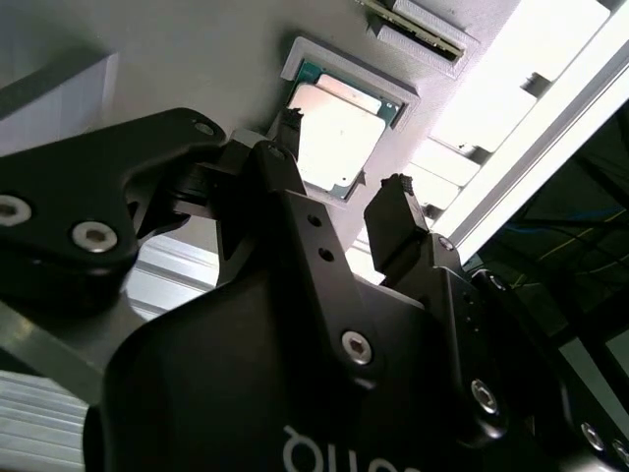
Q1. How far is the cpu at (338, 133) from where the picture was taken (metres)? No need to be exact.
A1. It's roughly 0.17 m from the lens.

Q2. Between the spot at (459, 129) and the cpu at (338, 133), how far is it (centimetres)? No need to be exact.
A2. Close to 7 cm.

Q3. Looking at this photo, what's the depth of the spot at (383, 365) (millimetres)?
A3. I'd say 69 mm.

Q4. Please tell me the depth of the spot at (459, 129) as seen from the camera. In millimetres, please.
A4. I'd estimate 192 mm.

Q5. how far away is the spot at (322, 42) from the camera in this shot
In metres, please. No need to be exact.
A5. Looks like 0.16 m.

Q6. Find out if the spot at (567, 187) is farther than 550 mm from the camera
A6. Yes

